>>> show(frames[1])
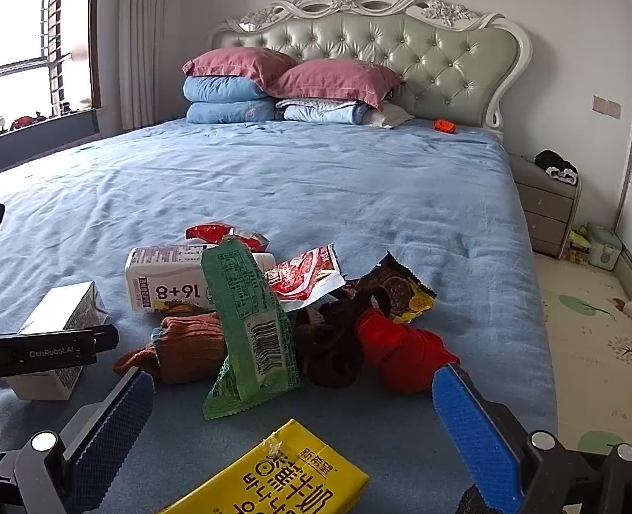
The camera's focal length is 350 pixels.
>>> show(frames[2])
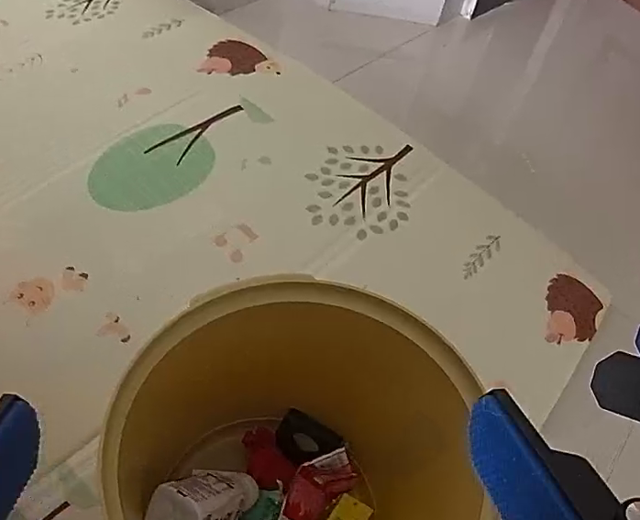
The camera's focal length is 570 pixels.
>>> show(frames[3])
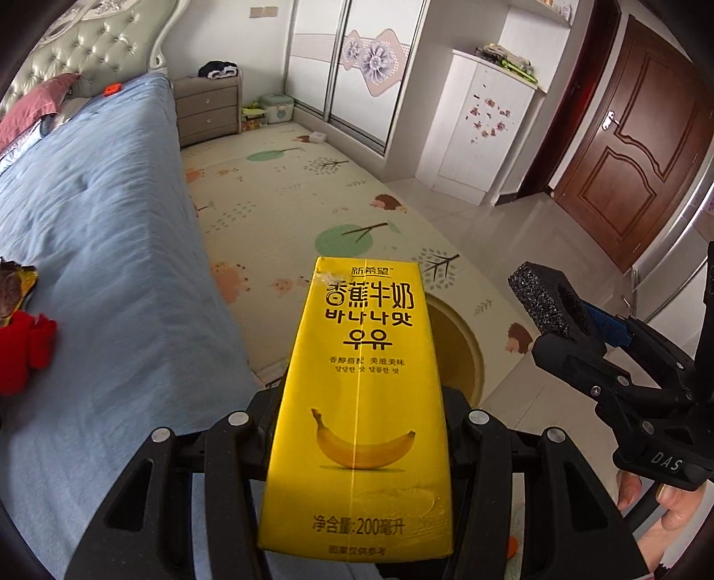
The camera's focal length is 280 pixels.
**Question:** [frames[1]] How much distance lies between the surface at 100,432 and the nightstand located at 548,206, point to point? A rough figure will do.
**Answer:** Estimated: 1900 millimeters.

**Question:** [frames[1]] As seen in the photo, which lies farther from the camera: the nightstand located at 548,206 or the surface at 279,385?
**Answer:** It would be the nightstand located at 548,206.

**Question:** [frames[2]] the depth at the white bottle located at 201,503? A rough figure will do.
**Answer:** That's 423 millimeters.

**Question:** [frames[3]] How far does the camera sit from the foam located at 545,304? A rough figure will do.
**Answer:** It's 114 millimeters away.

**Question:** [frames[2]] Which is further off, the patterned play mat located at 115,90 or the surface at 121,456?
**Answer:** My answer is the patterned play mat located at 115,90.

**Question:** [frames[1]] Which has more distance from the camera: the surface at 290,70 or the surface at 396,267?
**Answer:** Farther: the surface at 290,70

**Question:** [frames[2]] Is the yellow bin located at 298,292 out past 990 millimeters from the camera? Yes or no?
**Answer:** No.

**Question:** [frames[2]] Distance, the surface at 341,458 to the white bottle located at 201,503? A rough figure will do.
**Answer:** They're about 190 millimeters apart.

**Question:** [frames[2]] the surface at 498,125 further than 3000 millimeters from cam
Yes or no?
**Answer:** No.

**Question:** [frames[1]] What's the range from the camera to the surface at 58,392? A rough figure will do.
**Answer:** The surface at 58,392 sits about 175 millimeters away.

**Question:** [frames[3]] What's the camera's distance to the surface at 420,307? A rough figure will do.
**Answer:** The surface at 420,307 sits about 104 millimeters away.

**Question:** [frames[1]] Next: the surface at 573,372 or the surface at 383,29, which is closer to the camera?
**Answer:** the surface at 573,372

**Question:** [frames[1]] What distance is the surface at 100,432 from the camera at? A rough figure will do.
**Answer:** Its depth is about 68 millimeters.

